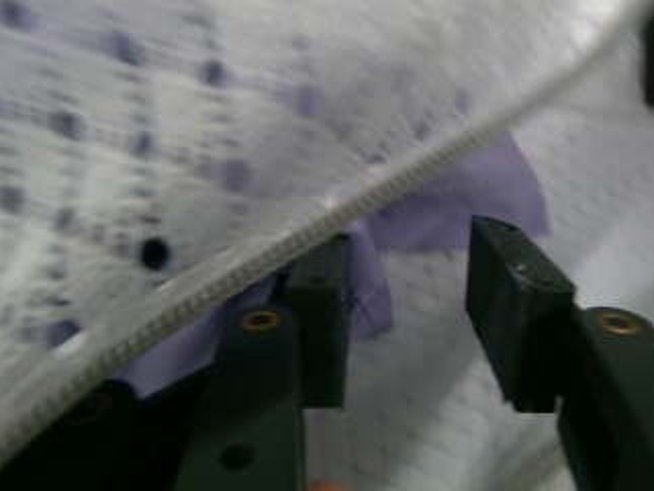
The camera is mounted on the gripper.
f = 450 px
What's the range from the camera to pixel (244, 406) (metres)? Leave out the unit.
0.060
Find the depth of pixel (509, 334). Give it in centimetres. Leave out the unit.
7.7
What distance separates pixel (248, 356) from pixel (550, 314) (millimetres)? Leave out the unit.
51
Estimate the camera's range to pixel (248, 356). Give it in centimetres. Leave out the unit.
6.9
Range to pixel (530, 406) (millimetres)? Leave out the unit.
77
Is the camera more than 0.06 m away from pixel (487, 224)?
Yes
